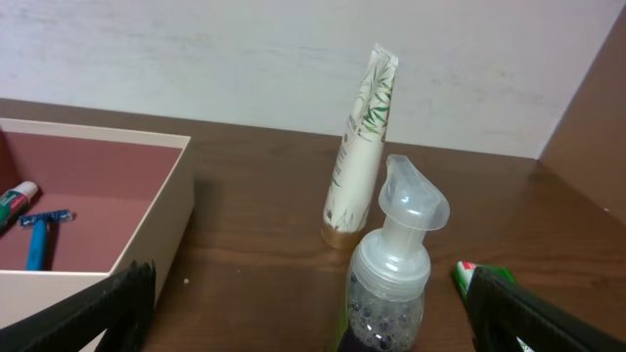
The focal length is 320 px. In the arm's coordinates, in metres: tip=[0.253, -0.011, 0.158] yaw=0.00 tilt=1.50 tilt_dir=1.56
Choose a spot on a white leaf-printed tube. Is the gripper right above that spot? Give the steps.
White leaf-printed tube: pixel (360, 147)
Where the gripper would land: below the image
Error right in the image ~ 0.048 m
Error up in the image ~ 0.199 m
Image right, in the arm's axes = (cos(yaw), sin(yaw)) = (cos(0.00), sin(0.00)) = (1.000, 0.000)
Image up, in the arm's axes = (-sin(yaw), cos(yaw)) = (0.000, 1.000)
Move = error right * image right + error up * image up = 0.048 * (1.000, 0.000) + 0.199 * (0.000, 1.000) = (0.048, 0.199) m
Target = tip + move = (0.253, -0.011) + (0.048, 0.199) = (0.301, 0.188) m
Length of the move = sqrt(0.048**2 + 0.199**2) = 0.205 m
Lined up (within 0.02 m)? 0.205 >= 0.02, so no
